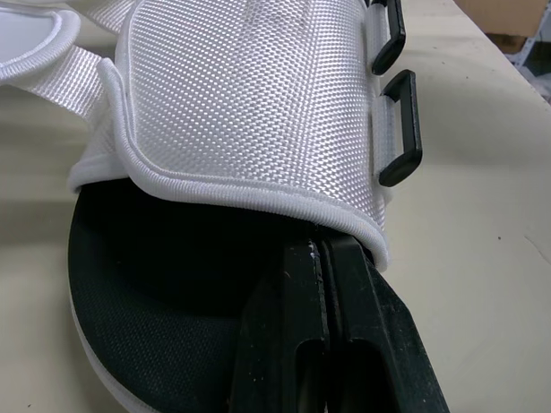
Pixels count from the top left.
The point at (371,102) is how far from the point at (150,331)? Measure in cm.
The distance is about 8.9 centimetres.
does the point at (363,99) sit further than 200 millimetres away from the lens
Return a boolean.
False
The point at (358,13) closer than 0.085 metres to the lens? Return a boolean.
False
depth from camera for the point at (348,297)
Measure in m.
Estimated at 0.061 metres.
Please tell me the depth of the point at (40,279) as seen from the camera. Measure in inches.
Looks like 4.0 inches.
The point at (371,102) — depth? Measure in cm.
Approximately 10.7 centimetres.
